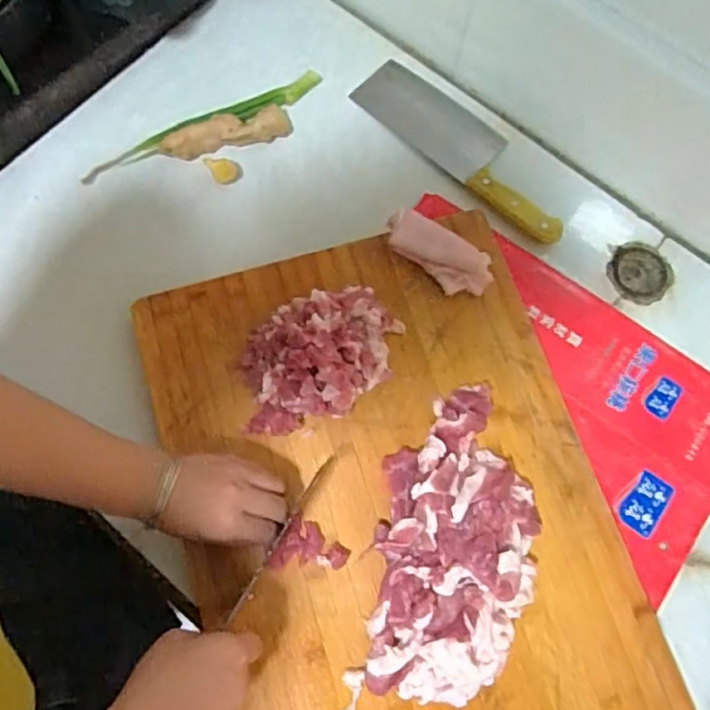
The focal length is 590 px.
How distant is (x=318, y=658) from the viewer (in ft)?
1.609

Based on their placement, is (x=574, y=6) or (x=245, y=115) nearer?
(x=574, y=6)

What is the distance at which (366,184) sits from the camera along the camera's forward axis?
659mm

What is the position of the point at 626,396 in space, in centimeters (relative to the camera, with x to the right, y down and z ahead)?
(27.1, 4.1, 58.9)

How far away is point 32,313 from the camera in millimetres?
624

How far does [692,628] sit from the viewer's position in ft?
1.751

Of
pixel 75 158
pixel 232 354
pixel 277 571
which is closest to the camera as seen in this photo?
pixel 277 571

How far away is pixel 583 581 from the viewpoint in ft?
1.683

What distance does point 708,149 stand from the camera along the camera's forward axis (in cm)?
57.5

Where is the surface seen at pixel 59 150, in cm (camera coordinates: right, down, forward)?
(-32.6, -22.5, 65.1)

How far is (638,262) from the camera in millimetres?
639

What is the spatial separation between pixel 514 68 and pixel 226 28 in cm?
34.3

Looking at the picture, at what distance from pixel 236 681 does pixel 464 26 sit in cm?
66.9

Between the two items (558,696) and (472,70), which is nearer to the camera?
(558,696)

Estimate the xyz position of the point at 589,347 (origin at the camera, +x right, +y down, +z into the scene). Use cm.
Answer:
(24.0, -0.7, 60.6)

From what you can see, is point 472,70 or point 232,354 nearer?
point 232,354

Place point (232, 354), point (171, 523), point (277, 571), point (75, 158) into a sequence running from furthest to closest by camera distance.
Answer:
point (75, 158) → point (232, 354) → point (277, 571) → point (171, 523)

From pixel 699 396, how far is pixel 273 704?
0.490 metres

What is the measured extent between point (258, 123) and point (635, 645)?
624 millimetres

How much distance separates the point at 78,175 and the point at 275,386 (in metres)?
0.337

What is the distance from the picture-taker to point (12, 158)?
0.652 meters

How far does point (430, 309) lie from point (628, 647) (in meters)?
0.342

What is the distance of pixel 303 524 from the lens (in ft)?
1.705
